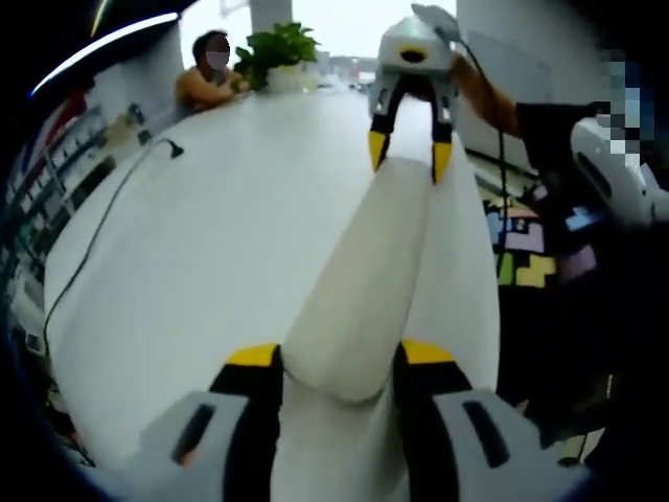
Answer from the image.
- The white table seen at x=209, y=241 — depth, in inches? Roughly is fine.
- Its depth is about 8 inches.
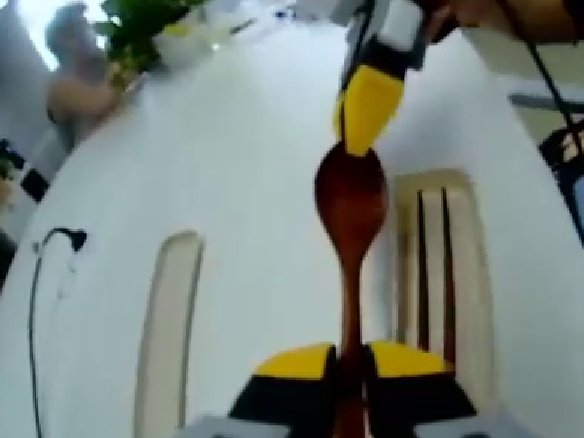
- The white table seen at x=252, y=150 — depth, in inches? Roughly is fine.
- Its depth is about 13 inches.
